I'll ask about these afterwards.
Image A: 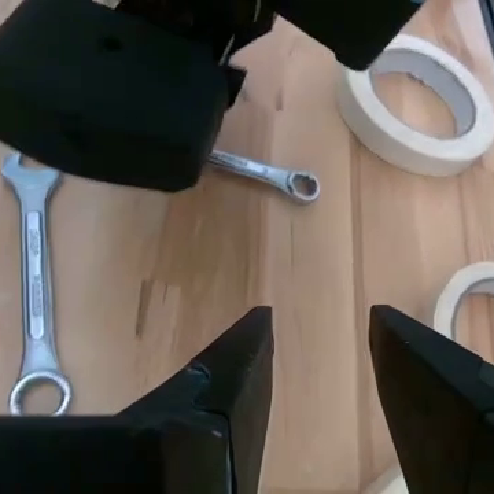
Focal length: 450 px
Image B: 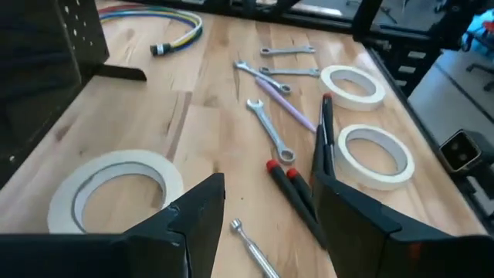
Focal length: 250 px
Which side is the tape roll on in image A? Right.
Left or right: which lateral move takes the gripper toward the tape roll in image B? Right.
